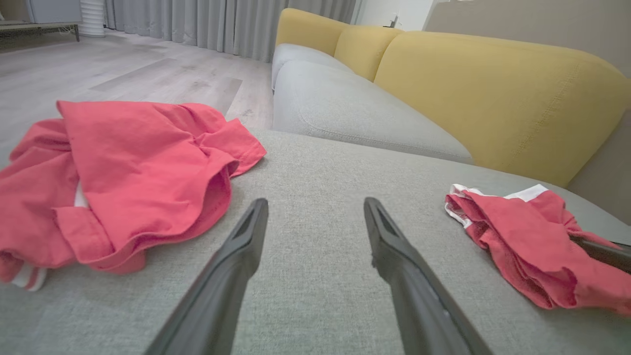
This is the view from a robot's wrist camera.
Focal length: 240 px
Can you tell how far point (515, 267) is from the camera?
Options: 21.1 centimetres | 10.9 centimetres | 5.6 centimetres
21.1 centimetres
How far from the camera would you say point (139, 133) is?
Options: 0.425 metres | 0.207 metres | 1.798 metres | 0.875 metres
0.207 metres
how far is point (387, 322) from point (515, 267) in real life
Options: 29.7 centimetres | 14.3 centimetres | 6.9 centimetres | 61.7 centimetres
14.3 centimetres
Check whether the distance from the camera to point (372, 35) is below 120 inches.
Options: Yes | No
Yes
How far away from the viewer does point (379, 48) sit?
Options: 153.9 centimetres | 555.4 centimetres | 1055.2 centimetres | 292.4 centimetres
153.9 centimetres
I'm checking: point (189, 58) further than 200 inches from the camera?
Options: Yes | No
No
